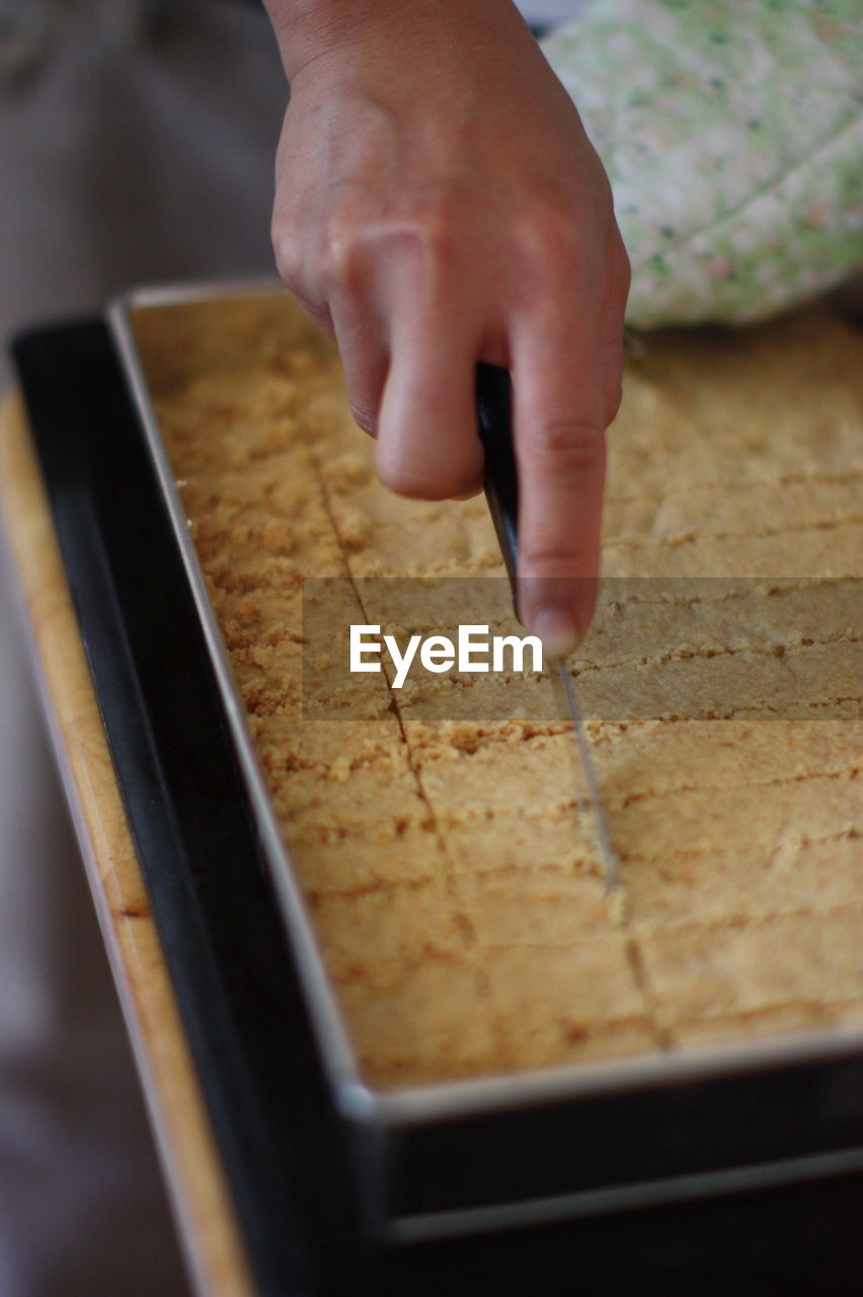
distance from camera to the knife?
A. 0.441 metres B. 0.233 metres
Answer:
A
